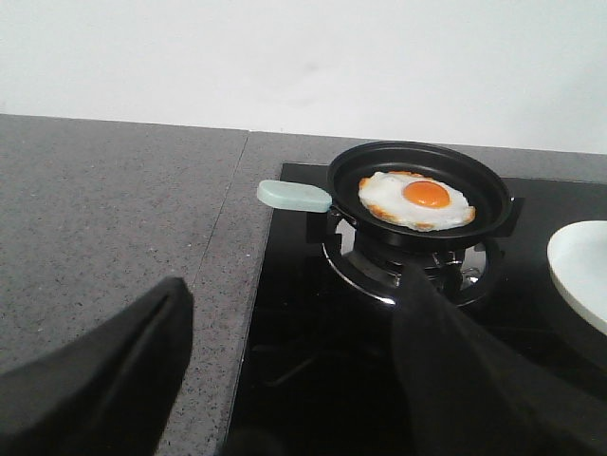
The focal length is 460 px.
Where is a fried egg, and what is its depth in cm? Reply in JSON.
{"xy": [403, 199], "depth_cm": 42.9}
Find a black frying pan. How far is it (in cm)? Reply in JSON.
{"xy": [450, 166], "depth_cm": 47.9}
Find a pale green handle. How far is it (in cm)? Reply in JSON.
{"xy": [277, 194], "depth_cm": 34.7}
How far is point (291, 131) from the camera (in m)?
0.715
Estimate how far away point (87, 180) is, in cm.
57.8
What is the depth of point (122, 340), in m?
0.083
